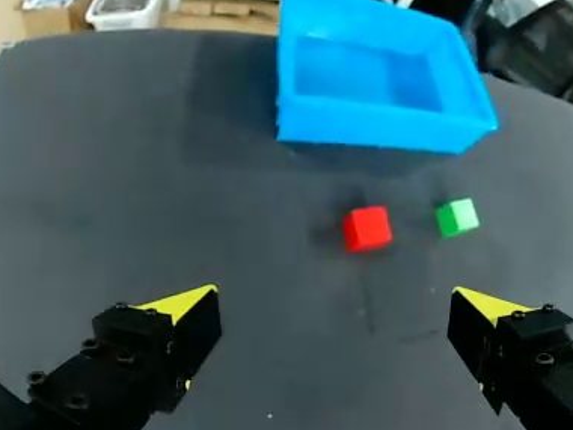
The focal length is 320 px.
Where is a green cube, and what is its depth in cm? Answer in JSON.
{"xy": [457, 216], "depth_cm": 29.4}
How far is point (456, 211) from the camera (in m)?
0.295
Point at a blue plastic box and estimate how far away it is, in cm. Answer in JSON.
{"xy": [373, 73], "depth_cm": 37.8}
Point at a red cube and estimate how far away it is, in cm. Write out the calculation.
Position in the image: (367, 224)
Edge pixels: (365, 209), (370, 249)
Apparent span = sqrt((370 - 365)^2 + (249 - 209)^2) = 40 px
True span: about 3.4 cm
Depth = focal length * true span / apparent span = 320 * 3.4 / 40 = 27.2 cm
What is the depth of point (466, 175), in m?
0.359
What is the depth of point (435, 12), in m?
1.558
